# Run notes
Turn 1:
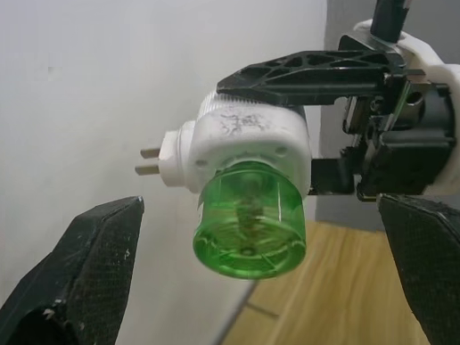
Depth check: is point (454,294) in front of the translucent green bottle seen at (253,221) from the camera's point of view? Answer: Yep.
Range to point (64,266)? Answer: 6.5 centimeters.
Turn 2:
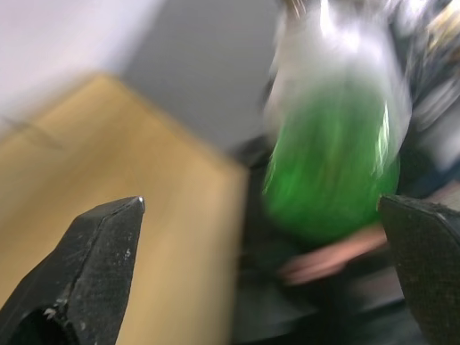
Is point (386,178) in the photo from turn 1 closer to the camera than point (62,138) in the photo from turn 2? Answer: Yep.
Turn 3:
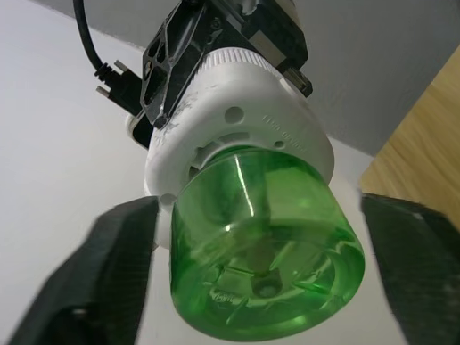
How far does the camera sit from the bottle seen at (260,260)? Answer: 8.3 centimeters.
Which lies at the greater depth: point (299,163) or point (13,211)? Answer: Point (13,211).
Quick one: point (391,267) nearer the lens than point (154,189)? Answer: Yep.
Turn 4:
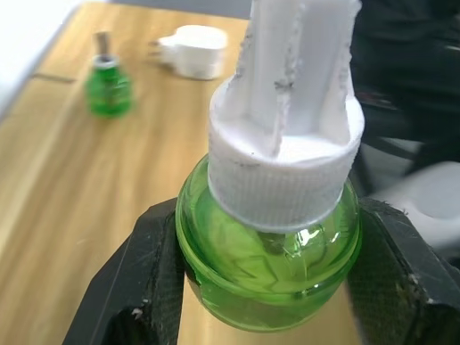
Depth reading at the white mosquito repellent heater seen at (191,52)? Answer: 37.0 centimeters.
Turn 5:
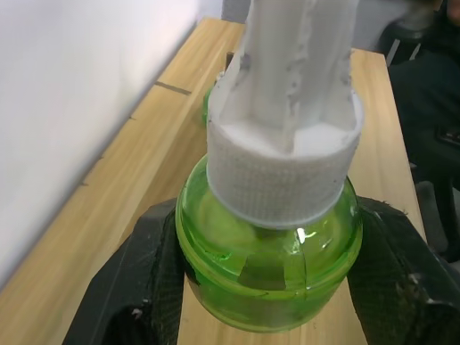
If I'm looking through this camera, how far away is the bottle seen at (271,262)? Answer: 6.6 centimeters.
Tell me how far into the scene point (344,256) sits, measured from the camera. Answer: 7.2 centimeters.
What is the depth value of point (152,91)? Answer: 40.3 centimeters.
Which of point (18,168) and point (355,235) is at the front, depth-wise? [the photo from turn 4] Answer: Point (355,235).
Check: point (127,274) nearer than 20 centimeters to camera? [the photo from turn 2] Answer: Yep.
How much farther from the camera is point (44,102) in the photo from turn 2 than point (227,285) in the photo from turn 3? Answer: 35.7 centimeters.
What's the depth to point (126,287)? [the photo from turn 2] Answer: 8.4 centimeters.
